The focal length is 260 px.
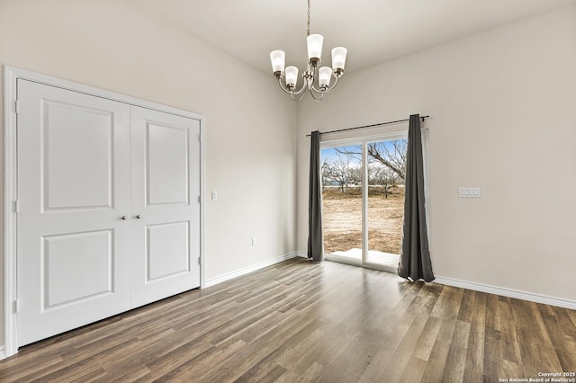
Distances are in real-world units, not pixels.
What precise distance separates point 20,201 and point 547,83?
5.14 m

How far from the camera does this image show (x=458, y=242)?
11.2 ft

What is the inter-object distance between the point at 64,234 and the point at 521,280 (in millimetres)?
4701

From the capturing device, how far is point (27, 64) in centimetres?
211

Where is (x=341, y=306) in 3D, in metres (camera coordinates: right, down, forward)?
(0.57, 1.23, 2.83)

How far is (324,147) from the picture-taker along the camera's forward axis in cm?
470

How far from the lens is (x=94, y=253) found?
2.47m

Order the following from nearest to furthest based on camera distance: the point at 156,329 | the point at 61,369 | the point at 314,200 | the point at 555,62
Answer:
the point at 61,369 → the point at 156,329 → the point at 555,62 → the point at 314,200

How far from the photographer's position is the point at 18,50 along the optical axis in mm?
2068

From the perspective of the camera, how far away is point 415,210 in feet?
11.6

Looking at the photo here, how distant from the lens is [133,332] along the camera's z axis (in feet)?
7.66

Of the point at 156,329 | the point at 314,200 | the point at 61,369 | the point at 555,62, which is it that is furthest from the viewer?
the point at 314,200

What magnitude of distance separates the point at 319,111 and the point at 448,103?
6.55 feet

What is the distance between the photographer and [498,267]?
10.3 feet

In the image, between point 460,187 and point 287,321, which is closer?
point 287,321

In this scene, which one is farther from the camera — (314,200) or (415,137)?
(314,200)

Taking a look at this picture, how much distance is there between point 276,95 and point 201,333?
3679mm

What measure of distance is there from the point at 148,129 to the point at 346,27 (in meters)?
2.54

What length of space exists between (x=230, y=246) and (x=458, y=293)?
9.70 ft

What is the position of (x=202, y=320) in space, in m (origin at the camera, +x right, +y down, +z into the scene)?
(-0.82, 1.25, 2.55)

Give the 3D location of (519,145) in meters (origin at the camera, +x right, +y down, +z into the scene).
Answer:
(2.65, -0.53, 3.02)

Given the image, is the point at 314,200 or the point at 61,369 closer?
the point at 61,369

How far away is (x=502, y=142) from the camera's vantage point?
10.2ft
